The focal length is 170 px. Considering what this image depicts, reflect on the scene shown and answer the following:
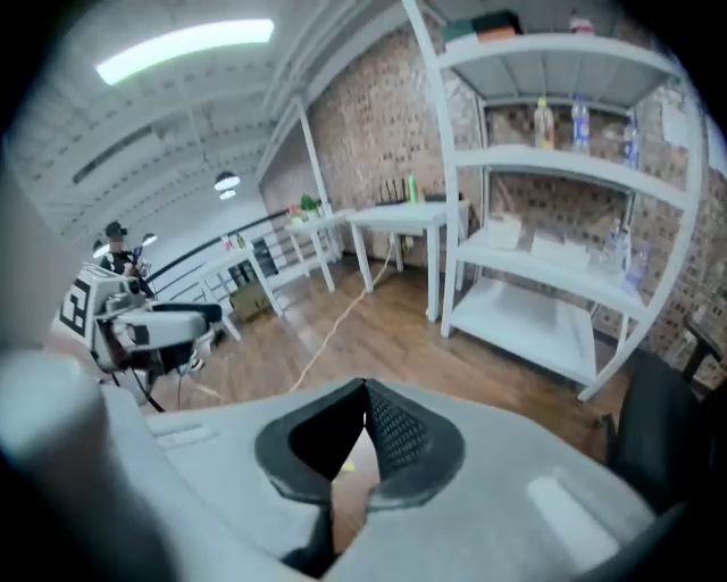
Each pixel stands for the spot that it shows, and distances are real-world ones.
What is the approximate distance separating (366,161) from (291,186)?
2.438 meters

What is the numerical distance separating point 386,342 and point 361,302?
551 millimetres

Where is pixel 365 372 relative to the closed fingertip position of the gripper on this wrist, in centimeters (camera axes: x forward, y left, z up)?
(90.1, -0.3, -44.3)

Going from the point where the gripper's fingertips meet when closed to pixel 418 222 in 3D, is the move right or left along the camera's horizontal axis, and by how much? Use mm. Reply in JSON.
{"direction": "right", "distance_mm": 306}

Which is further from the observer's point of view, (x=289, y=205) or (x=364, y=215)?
(x=289, y=205)

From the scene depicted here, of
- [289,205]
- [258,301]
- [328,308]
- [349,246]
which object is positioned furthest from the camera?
[289,205]

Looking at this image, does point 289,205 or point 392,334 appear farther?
point 289,205

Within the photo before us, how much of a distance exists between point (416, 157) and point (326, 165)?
4.810 ft

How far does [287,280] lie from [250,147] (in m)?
4.033

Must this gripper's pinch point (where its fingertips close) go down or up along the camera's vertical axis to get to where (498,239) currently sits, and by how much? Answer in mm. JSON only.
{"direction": "up", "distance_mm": 295}

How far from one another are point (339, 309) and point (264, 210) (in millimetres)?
6189

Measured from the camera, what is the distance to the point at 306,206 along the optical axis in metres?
1.611

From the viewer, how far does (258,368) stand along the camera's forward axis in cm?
114.9

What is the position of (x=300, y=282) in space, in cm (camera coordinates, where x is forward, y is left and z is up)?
(229.7, 90.7, 13.4)

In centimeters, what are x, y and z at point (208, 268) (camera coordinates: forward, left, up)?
(118.7, 137.5, 20.4)

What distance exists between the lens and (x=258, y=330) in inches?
61.49

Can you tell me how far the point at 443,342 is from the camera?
1065 millimetres

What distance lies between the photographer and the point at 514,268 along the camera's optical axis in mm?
593

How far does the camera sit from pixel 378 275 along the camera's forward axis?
199.1 centimetres

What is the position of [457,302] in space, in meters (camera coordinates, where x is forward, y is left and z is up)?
(1.349, -0.770, -0.091)

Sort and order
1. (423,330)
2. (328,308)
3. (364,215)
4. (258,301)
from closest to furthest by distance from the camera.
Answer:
(423,330)
(364,215)
(328,308)
(258,301)

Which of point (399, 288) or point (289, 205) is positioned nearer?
point (399, 288)

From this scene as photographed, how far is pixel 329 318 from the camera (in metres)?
1.510

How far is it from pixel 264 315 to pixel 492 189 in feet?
7.886

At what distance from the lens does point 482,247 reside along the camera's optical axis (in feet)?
2.442

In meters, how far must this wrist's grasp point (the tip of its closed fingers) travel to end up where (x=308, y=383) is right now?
1.096

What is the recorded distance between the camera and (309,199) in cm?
158.7
